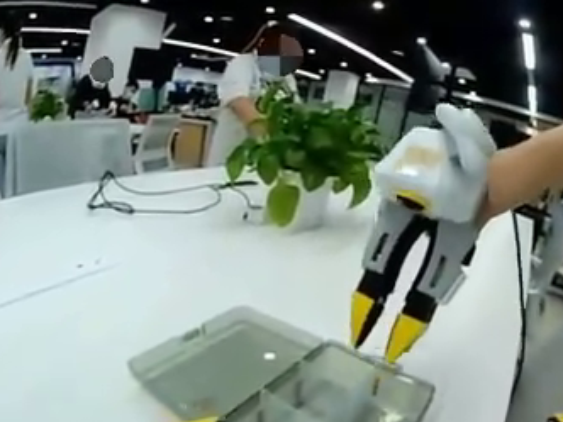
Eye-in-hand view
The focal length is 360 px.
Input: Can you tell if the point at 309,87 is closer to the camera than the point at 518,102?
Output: no
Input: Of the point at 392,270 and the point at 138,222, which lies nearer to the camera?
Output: the point at 392,270
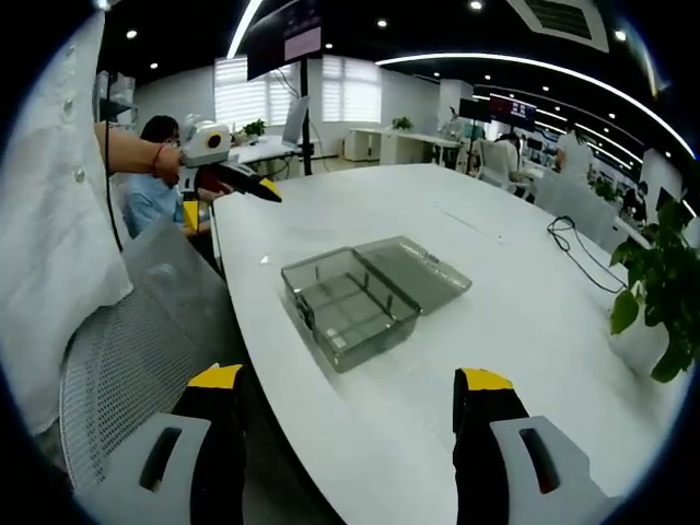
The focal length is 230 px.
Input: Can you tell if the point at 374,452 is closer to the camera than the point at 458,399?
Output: no
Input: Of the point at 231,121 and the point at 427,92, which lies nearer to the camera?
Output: the point at 231,121
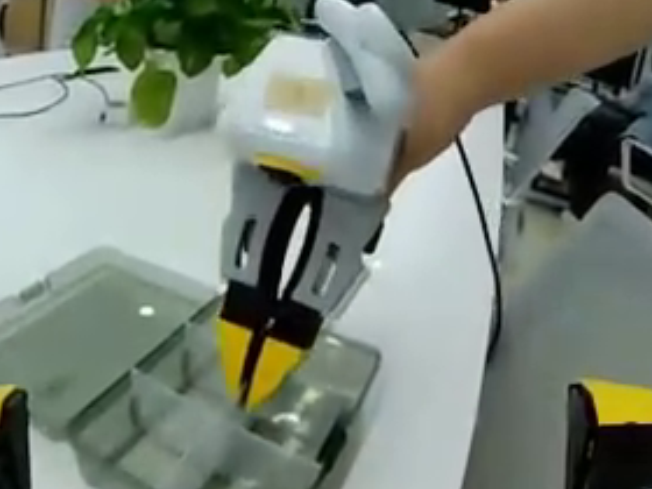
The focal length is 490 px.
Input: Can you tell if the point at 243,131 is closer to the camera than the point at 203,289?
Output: yes
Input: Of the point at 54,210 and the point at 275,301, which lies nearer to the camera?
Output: the point at 275,301
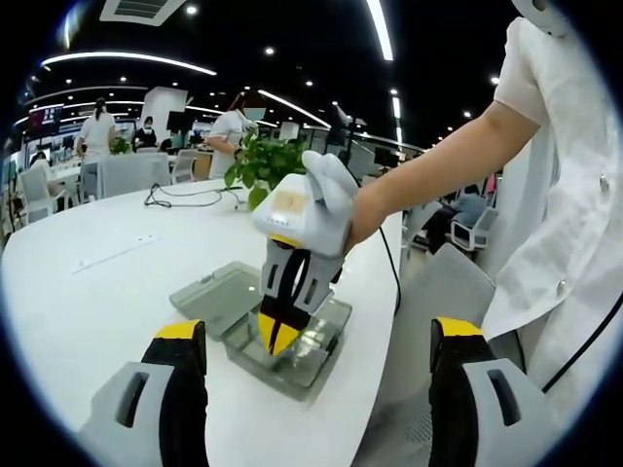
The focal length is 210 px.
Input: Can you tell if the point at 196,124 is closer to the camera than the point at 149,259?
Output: no
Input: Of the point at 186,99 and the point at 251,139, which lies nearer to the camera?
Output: the point at 251,139
